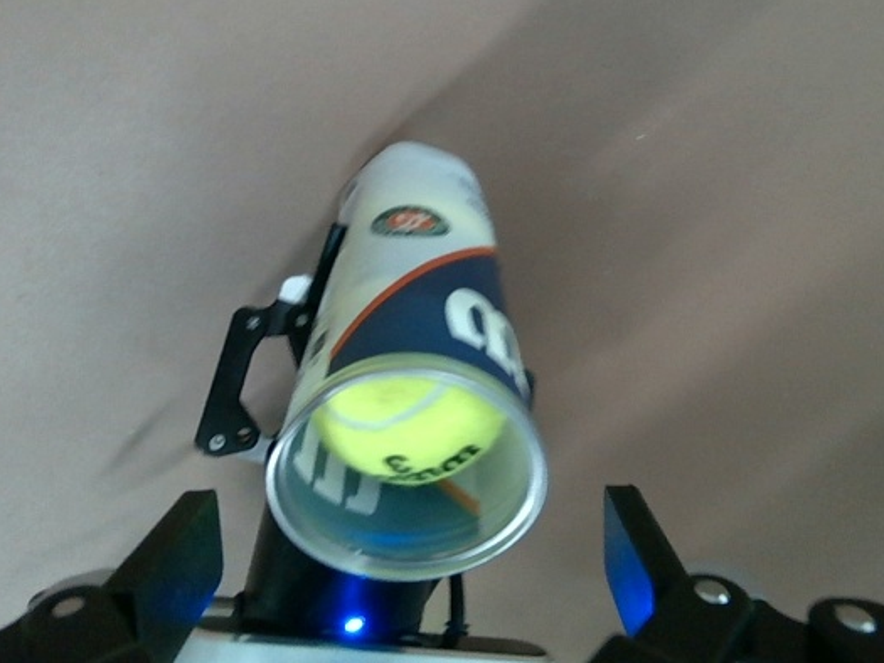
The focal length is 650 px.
> Shift the hand to face the tennis ball: how much over and up or down?
Left: 2 millimetres, up: 10 millimetres
> For this image, determine the depth of the tennis ball.
About 181 millimetres
